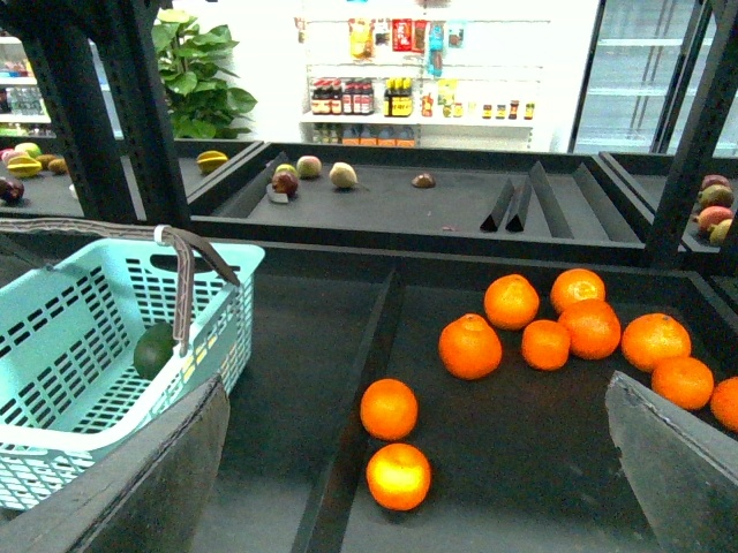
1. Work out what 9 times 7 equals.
Nine times seven equals 63.
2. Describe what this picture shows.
A gripper's view of a store-like produce display, with orange fruits in a black bin, a mint-green basket to the left, and stocked shelves in the background.
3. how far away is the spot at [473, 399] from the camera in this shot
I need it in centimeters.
68.5 centimetres
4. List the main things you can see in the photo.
A mint-green basket, a dark green round item, orange fruits, black display bins, a leafy plant, and shelves of bottles and packets.
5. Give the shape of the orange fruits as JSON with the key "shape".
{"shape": "round"}
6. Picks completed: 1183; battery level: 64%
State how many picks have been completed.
1183 picks
